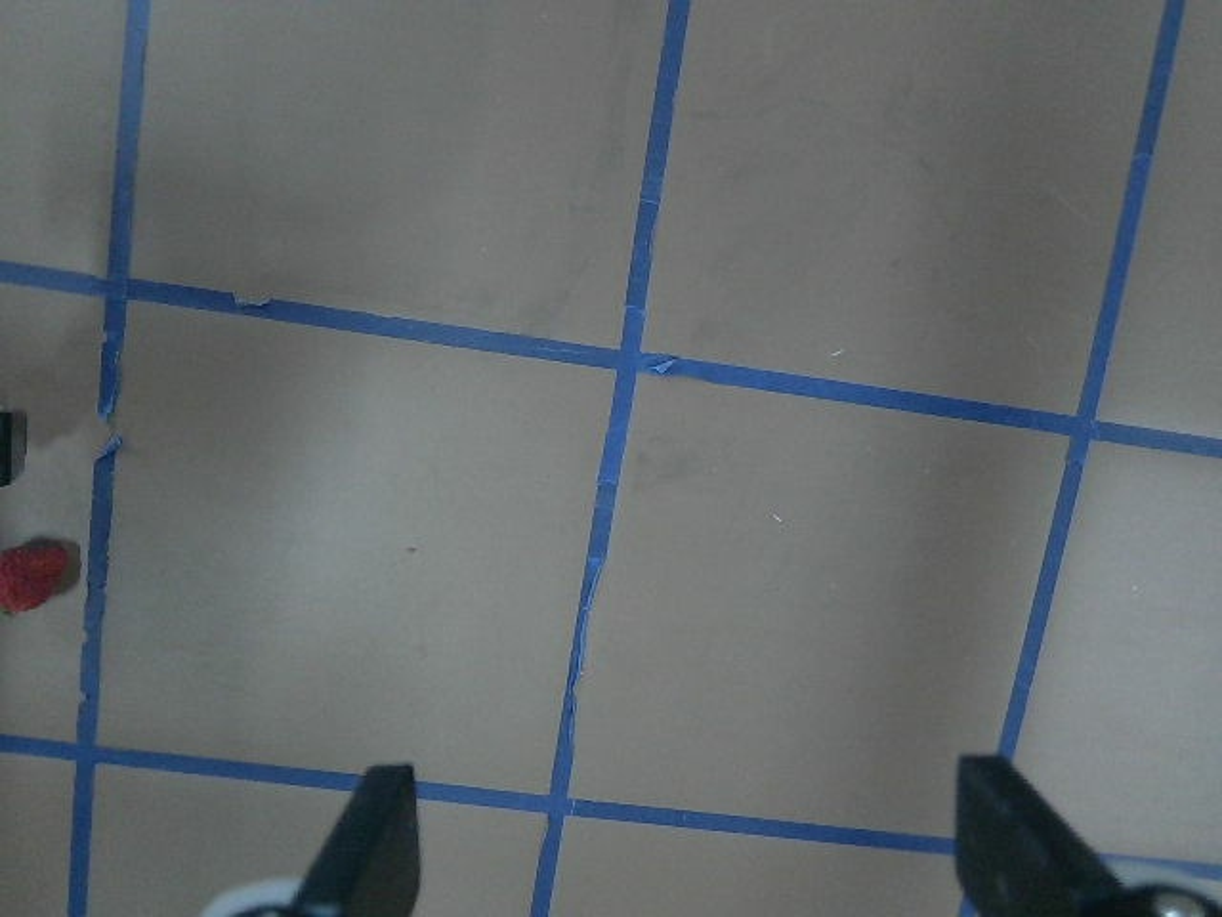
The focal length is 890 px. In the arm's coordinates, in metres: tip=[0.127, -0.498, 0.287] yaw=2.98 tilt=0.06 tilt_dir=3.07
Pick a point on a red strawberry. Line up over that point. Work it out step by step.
Red strawberry: pixel (31, 572)
Going straight down, the gripper lands at: (607, 519)
Offset right in the image ≈ -0.273 m
Offset up in the image ≈ -0.013 m
Image right, in the arm's axes = (cos(yaw), sin(yaw)) = (cos(2.98), sin(2.98)) = (-0.987, 0.161)
Image up, in the arm's axes = (-sin(yaw), cos(yaw)) = (-0.161, -0.987)
Move = offset right * image right + offset up * image up = -0.273 * (-0.987, 0.161) + (-0.013) * (-0.161, -0.987) = (0.272, -0.031) m
Target = tip + move = (0.127, -0.498) + (0.272, -0.031) = (0.399, -0.529) m
Length of the move = sqrt(0.272^2 + (-0.031)^2) = 0.274 m
Lined up to begin with (within 0.02 m)? 0.274 >= 0.02, so no
